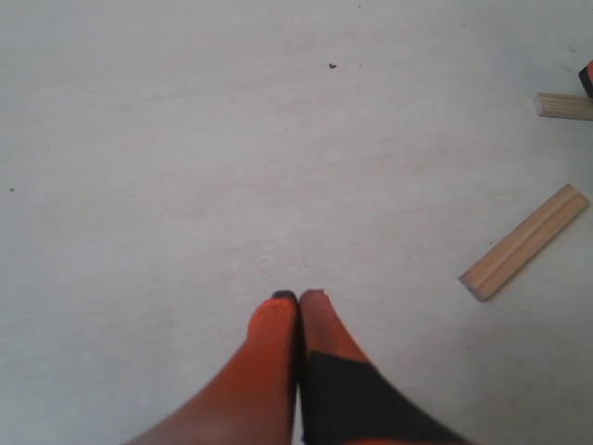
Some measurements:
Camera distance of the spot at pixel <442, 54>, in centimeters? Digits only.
36.9
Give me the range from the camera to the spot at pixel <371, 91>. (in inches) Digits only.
13.3
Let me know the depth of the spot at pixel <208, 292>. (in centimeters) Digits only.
24.7
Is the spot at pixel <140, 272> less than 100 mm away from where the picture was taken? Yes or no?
no
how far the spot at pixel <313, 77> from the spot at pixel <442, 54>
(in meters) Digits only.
0.112
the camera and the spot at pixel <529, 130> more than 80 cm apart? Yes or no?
no
